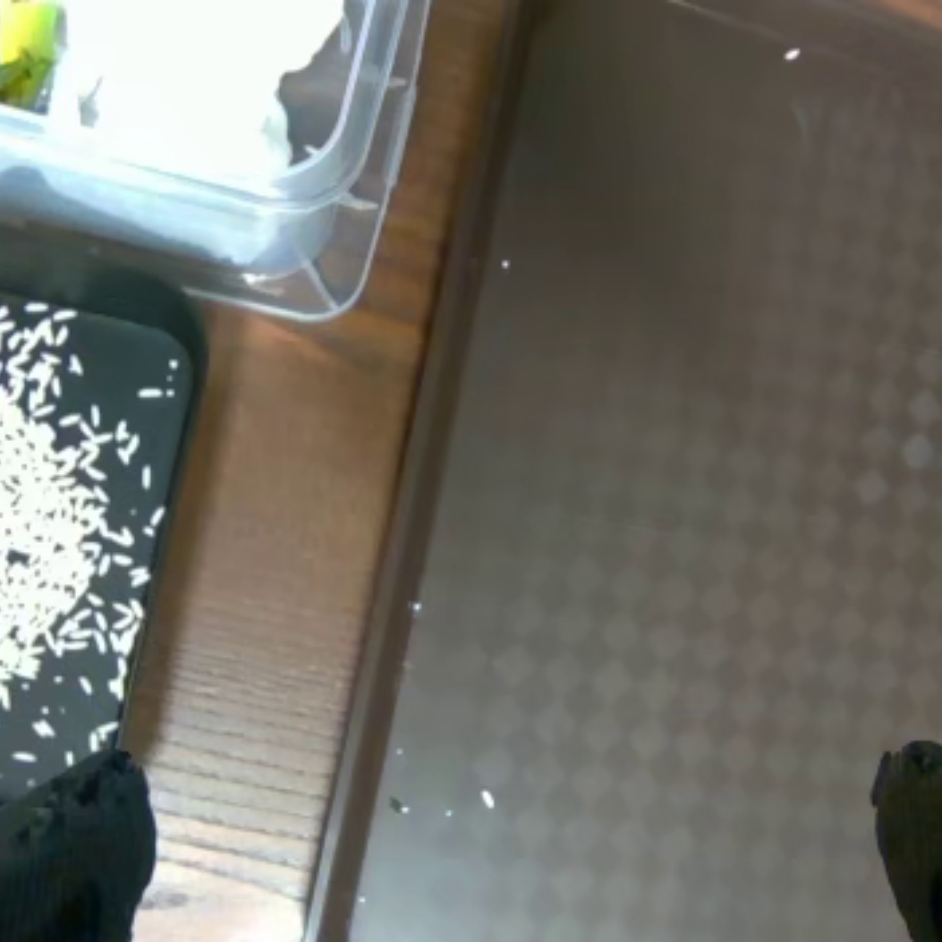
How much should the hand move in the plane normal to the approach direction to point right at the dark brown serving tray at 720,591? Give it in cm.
7.8 to the right / 10.4 down
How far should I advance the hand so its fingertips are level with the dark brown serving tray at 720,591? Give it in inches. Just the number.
7.9
